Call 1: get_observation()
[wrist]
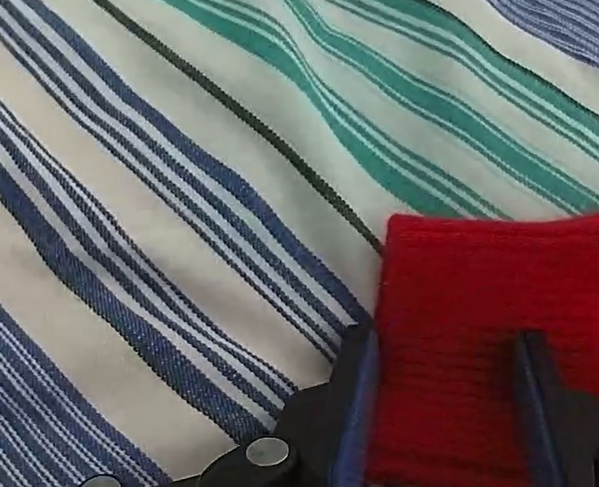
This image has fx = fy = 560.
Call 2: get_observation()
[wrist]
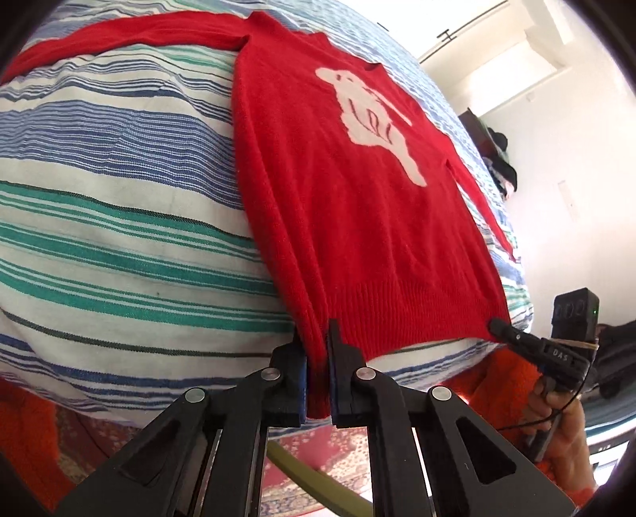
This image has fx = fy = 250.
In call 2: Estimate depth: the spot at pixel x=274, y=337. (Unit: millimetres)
113 mm

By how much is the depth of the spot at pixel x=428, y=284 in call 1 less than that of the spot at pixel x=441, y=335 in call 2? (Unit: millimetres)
69 mm

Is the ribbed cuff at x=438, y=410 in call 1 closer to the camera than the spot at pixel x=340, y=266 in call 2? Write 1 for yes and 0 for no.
1

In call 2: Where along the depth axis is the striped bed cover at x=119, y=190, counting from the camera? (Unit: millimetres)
84 mm

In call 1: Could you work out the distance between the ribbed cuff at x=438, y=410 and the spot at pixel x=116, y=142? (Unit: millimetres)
85 mm

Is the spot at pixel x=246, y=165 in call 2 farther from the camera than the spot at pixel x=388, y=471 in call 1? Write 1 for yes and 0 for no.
1

